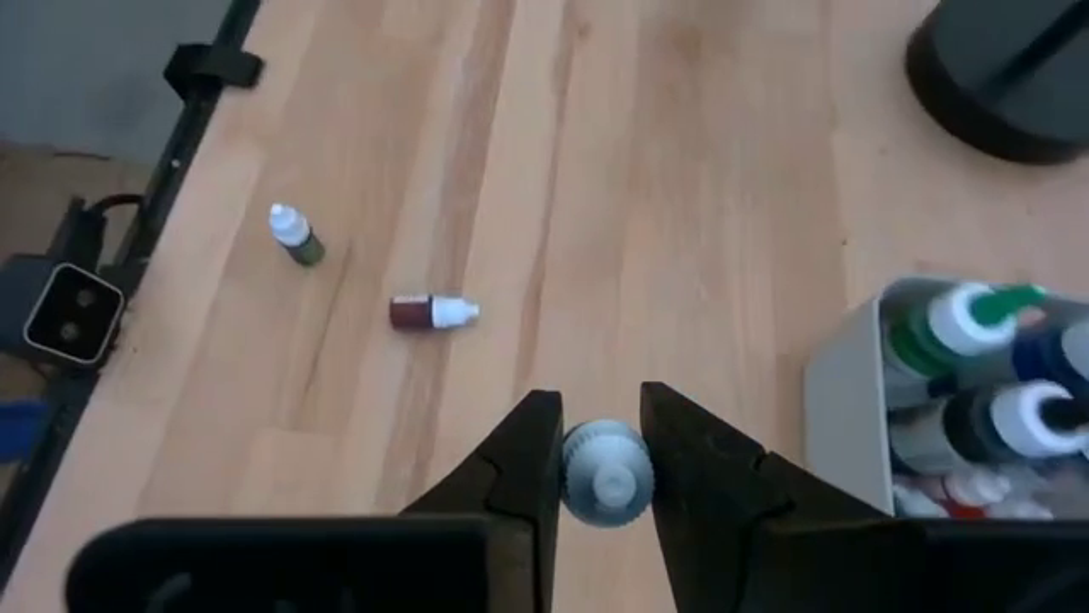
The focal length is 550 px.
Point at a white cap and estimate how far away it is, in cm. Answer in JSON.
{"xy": [606, 458], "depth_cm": 8.8}
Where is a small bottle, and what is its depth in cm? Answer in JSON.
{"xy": [293, 232], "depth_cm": 29.0}
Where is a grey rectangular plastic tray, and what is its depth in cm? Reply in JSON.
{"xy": [844, 385], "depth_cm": 26.3}
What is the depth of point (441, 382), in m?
0.303
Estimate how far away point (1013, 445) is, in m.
0.222
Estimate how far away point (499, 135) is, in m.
0.364
